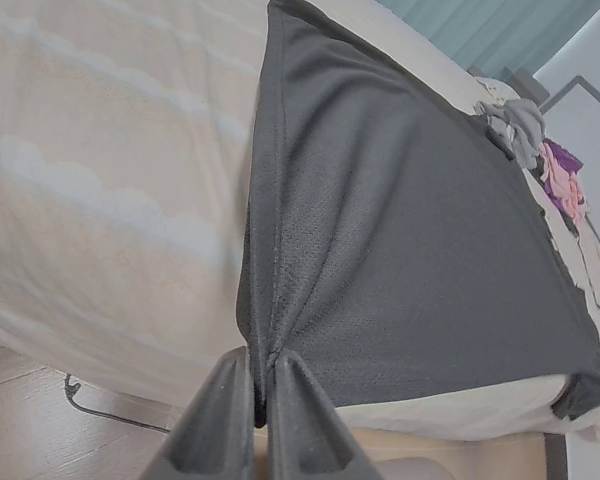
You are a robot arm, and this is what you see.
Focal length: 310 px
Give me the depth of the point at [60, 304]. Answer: About 136 mm
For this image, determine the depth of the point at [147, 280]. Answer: About 125 mm
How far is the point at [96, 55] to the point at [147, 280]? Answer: About 133 mm
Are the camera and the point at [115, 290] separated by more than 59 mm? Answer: Yes
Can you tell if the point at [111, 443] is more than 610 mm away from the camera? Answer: No
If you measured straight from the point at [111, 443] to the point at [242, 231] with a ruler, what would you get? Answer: About 445 mm
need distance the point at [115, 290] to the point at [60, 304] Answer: About 47 mm
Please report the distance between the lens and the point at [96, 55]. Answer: About 133 mm
